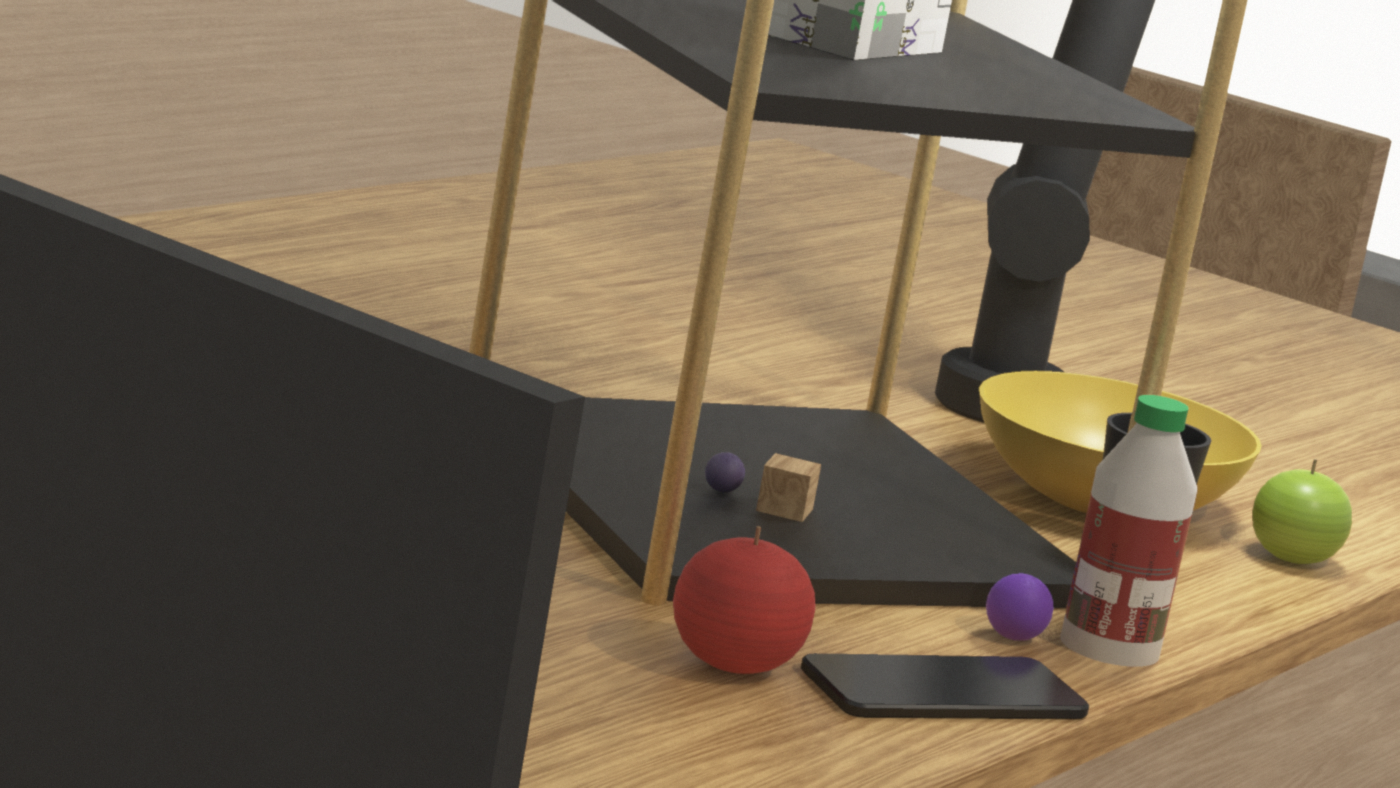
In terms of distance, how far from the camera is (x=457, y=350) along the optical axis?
1.34 meters

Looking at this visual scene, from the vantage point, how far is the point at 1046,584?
2000 millimetres

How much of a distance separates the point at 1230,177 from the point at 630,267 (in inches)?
84.38

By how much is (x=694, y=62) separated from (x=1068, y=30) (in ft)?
1.75

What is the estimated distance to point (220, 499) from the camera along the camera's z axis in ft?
4.62

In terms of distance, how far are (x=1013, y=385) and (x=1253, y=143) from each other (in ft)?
7.85

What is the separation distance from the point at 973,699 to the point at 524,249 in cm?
93.3

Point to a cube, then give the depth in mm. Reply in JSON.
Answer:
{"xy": [788, 487], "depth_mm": 2031}

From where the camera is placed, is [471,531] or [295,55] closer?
[471,531]

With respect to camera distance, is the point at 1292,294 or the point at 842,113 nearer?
the point at 842,113

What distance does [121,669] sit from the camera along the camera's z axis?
145.9cm

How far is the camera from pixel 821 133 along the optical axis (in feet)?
23.50

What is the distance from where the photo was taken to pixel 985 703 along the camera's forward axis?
1.80 metres

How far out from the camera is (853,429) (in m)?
2.25

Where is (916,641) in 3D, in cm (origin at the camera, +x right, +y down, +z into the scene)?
(12.7, 14.5, 190.7)

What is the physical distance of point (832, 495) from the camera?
209.8 centimetres

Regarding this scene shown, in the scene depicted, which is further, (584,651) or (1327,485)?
(1327,485)

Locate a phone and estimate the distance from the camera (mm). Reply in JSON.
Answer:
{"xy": [943, 686], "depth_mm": 1819}

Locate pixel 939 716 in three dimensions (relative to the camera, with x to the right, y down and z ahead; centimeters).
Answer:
(13.2, 17.7, 179.2)
